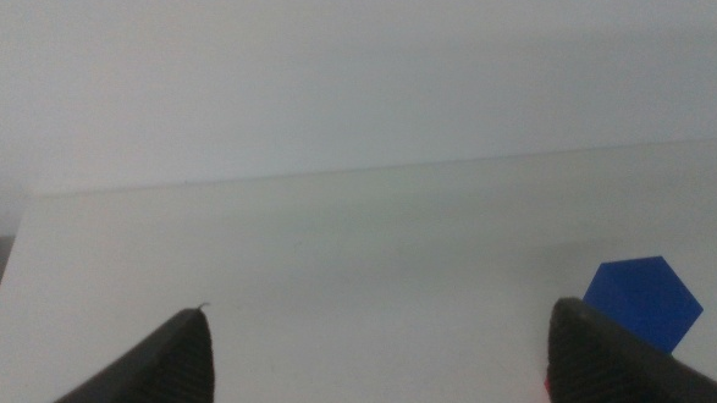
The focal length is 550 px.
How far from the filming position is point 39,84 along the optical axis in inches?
21.91

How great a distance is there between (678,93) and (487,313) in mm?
436

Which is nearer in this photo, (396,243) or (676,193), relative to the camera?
(396,243)

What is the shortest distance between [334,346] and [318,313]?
0.131 ft

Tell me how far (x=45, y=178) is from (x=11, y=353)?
0.21 metres

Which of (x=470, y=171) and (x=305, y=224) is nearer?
(x=305, y=224)

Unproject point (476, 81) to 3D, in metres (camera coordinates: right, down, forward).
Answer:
(0.141, -0.143, 0.656)

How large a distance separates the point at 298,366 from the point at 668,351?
29.4 centimetres

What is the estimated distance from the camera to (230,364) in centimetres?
48.8

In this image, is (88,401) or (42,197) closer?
(88,401)

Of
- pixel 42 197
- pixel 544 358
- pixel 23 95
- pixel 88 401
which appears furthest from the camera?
pixel 42 197

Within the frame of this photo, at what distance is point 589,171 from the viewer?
0.71 m

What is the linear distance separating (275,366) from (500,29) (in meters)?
0.43

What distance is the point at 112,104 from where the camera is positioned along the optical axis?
0.58m

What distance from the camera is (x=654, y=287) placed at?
386 millimetres

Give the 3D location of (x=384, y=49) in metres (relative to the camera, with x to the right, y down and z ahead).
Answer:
(0.028, -0.166, 0.604)

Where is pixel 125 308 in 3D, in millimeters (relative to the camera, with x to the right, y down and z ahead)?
(-222, 102, 532)

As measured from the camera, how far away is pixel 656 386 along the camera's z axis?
0.08m

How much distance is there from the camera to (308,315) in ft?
1.73

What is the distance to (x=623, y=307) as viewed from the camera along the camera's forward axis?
38.0 cm

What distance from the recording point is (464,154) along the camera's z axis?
0.73 m

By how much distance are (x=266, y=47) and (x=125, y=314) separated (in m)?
0.30

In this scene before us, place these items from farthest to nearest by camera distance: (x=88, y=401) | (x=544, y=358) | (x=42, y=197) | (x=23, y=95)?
(x=42, y=197), (x=23, y=95), (x=544, y=358), (x=88, y=401)
